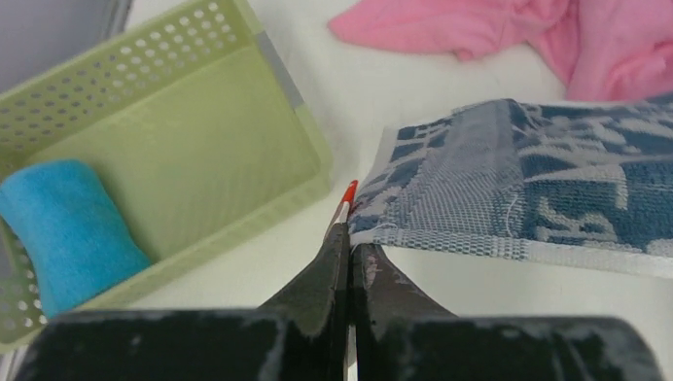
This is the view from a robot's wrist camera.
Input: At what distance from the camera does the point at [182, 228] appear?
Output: From the lens, the point at [182, 228] is about 41.5cm away.
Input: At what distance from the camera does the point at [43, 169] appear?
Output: From the lens, the point at [43, 169] is about 37.8cm away.
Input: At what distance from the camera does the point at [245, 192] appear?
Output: From the lens, the point at [245, 192] is about 41.7cm away.
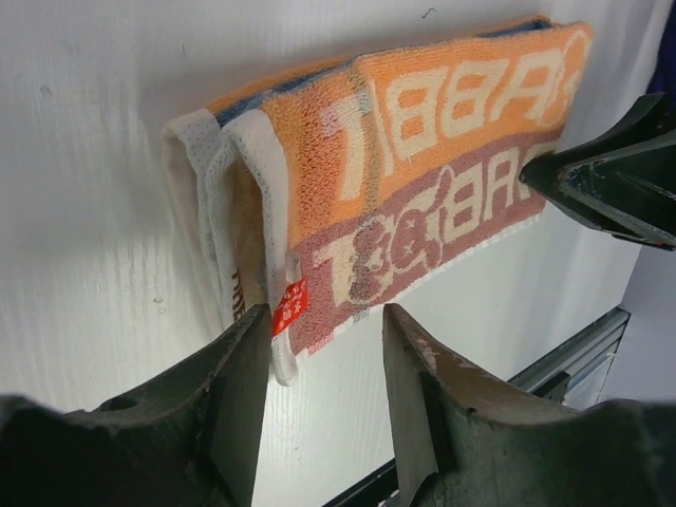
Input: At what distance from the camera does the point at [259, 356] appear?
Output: From the lens, the point at [259, 356] is about 11.8cm away.
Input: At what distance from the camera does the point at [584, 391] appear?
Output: From the lens, the point at [584, 391] is about 68.0cm away.
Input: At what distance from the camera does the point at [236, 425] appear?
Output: From the lens, the point at [236, 425] is about 9.0cm away.
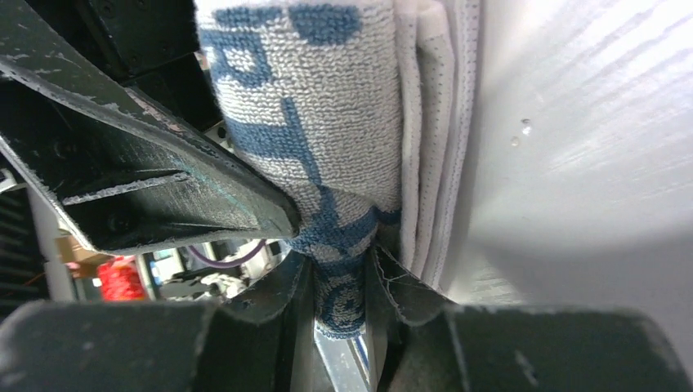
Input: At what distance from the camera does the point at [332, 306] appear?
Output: From the lens, the point at [332, 306] is about 12.1cm away.
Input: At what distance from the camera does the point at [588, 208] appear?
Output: From the lens, the point at [588, 208] is about 6.9cm away.
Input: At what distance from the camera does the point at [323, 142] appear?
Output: From the lens, the point at [323, 142] is about 8.8cm away.
